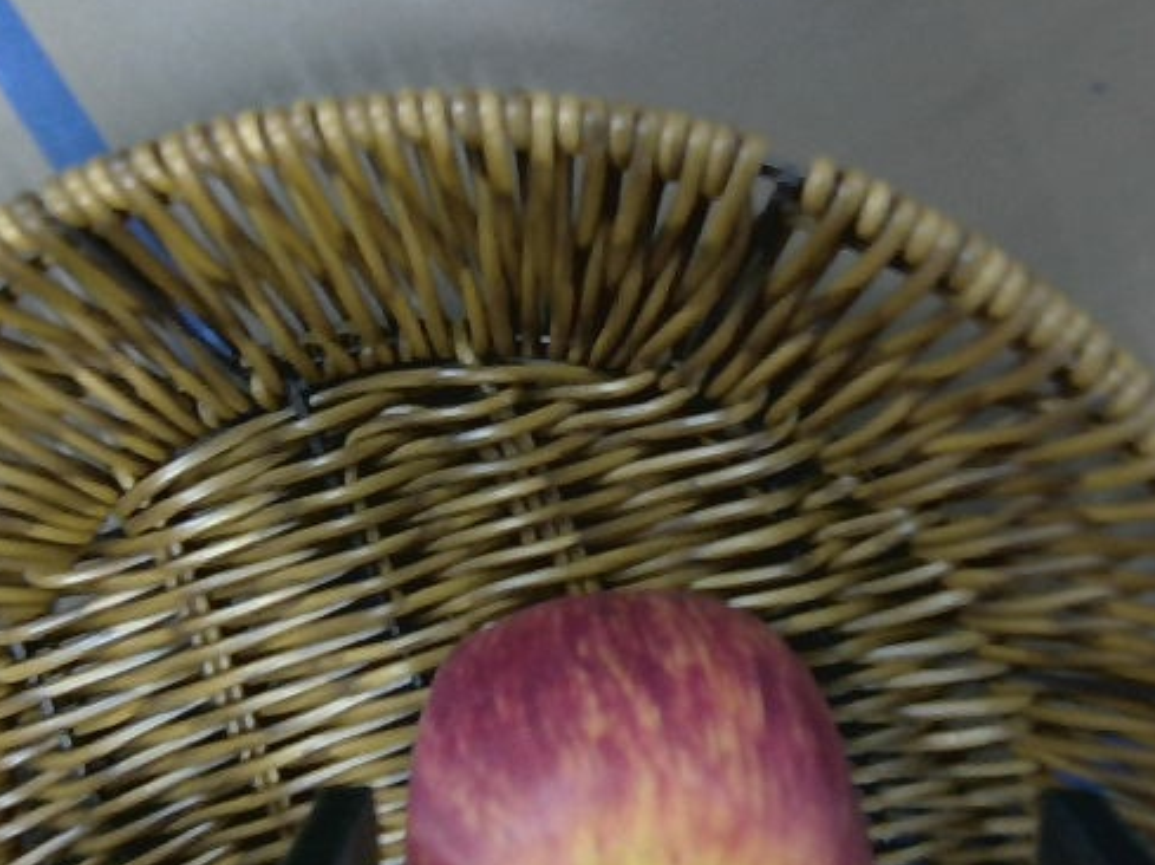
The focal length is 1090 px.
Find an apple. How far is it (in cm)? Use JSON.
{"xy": [636, 842], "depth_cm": 11.8}
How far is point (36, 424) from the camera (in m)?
0.167
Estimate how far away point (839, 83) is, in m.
0.165
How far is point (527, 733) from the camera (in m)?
0.123
